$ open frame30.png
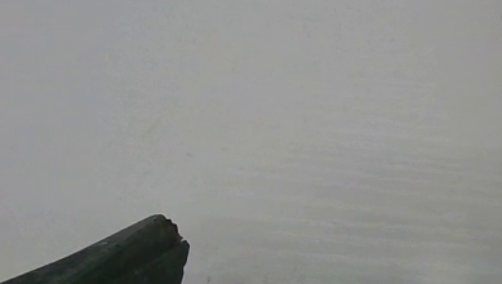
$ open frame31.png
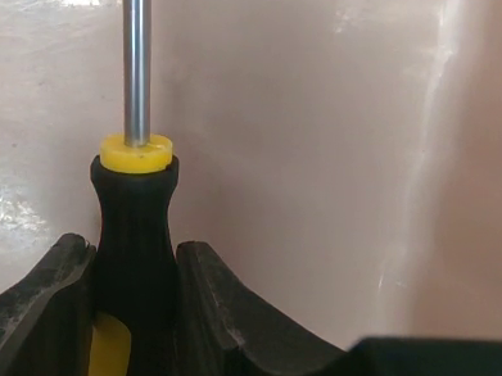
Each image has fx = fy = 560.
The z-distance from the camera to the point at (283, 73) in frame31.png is 0.155 metres.
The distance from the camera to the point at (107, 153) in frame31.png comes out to 0.119 metres.
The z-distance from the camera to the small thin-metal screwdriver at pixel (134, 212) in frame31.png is 0.119 metres.
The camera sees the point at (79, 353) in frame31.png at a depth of 0.105 metres.
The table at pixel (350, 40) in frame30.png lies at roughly 0.224 metres from the camera.
